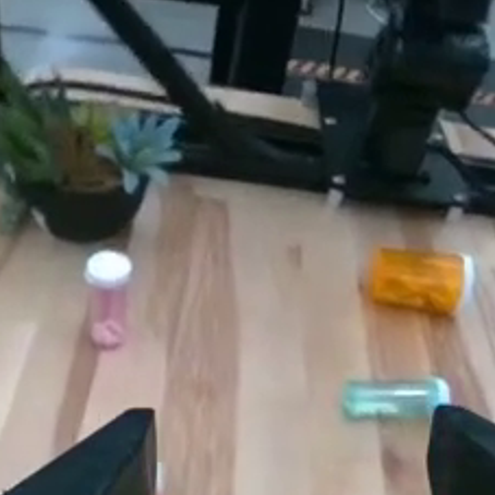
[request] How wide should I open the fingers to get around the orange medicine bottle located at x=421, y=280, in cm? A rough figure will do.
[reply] 4 centimeters
